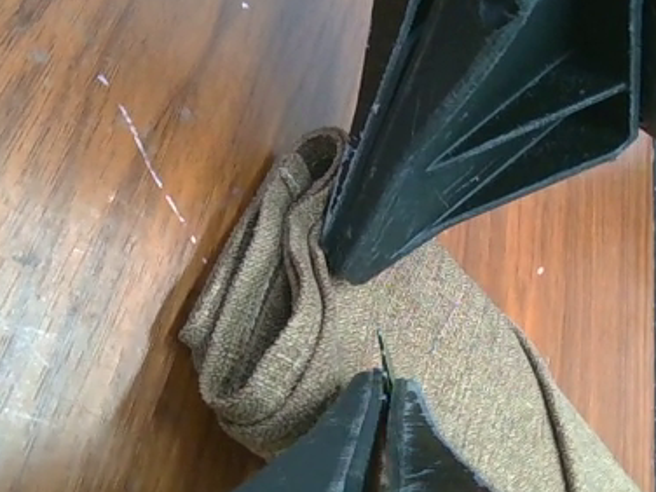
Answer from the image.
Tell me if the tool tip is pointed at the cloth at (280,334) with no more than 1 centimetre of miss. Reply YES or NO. NO.
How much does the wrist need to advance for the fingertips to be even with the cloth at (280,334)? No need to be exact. Roughly 1 centimetre.
